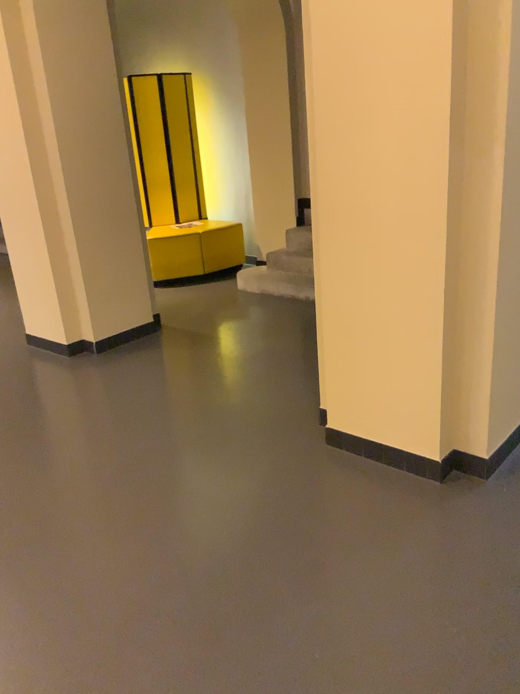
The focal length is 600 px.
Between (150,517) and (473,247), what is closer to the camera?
(473,247)

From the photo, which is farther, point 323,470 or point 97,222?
point 97,222

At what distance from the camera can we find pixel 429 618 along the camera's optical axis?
1750mm

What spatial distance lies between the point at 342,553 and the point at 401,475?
54 centimetres

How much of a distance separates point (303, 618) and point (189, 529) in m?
0.61

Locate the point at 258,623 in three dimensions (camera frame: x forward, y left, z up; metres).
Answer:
(1.78, 0.00, -0.82)

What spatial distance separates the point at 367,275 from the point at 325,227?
251 millimetres

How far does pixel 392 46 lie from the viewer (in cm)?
197

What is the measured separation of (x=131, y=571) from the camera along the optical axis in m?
2.04

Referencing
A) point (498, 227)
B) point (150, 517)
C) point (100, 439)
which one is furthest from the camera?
point (100, 439)

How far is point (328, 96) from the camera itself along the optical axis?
7.11 ft

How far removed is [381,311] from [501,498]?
2.75ft

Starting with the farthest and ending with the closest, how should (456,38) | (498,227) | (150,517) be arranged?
(150,517)
(498,227)
(456,38)

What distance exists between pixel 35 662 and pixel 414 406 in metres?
1.56

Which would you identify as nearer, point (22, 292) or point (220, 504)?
point (220, 504)

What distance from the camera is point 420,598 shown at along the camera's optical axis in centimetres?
182

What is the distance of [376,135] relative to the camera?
2.10m

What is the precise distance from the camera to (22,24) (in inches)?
134

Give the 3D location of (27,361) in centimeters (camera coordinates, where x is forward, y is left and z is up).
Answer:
(409, 160, -10)

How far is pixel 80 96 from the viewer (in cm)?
369

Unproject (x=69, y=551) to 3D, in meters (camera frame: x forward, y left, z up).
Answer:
(2.17, 0.69, -0.74)

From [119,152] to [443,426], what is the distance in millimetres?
2822

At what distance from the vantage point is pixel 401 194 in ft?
6.94
